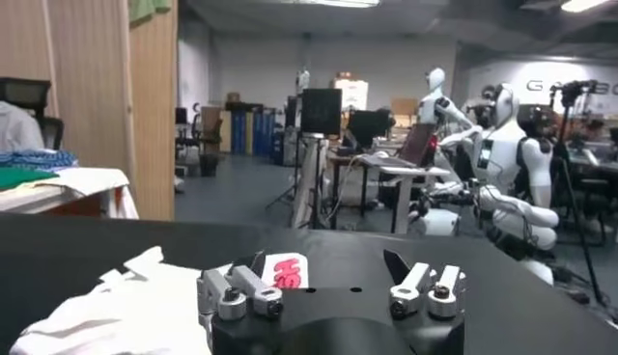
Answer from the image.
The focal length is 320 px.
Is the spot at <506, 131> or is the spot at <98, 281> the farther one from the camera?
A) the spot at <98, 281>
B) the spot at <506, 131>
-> B) the spot at <506, 131>
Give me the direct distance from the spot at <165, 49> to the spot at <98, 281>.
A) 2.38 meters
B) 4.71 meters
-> A) 2.38 meters
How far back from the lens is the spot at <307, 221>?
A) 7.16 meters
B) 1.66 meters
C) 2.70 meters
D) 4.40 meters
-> C) 2.70 meters
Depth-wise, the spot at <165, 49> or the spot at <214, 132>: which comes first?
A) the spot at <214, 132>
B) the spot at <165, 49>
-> B) the spot at <165, 49>
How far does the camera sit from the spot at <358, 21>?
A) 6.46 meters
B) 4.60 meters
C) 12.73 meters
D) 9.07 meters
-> A) 6.46 meters
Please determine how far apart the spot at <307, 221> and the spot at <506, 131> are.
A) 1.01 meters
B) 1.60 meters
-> B) 1.60 meters
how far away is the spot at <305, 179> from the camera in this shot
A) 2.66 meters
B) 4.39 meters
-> A) 2.66 meters
